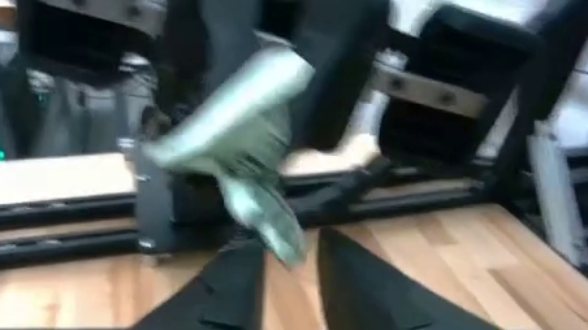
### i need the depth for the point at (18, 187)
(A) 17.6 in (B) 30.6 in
A

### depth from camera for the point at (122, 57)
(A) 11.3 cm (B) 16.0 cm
B

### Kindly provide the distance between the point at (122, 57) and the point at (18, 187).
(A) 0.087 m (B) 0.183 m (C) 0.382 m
C

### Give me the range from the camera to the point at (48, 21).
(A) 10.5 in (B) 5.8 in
B

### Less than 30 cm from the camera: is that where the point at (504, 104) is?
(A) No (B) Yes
B

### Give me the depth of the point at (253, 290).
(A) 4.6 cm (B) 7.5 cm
B

